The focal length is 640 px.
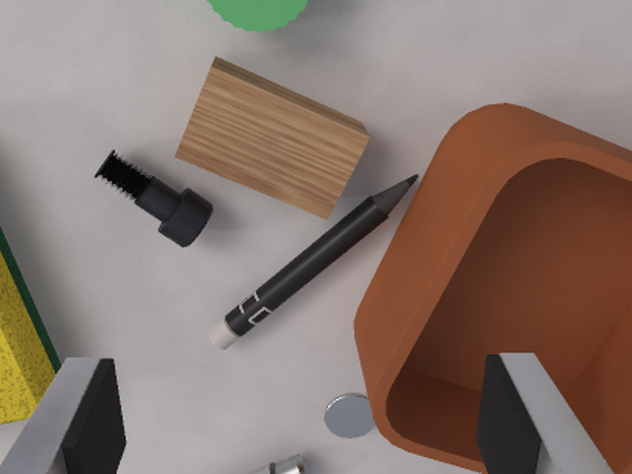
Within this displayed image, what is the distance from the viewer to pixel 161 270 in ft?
0.791

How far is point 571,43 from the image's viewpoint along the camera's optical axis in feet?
0.712

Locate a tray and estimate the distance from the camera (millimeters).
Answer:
(557, 287), 253 millimeters

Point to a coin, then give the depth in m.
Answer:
[348,416], 0.273 m

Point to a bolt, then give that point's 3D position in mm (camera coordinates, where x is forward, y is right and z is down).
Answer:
(160, 200), at (214, -53, -12)

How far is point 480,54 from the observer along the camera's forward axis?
216 millimetres

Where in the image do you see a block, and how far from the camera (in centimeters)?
[272,138], 20.3 centimeters

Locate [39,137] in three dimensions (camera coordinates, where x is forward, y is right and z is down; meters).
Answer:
(0.217, -0.096, -0.034)

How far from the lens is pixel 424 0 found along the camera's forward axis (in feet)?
0.681

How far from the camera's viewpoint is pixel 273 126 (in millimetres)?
201

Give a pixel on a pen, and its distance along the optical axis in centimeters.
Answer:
[307,264], 23.3 centimeters

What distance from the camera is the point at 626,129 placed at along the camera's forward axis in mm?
231

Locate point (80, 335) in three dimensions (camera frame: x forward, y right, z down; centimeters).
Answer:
(25.0, -9.3, 3.9)

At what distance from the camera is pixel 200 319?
0.824ft

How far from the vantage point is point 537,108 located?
22.5 centimetres
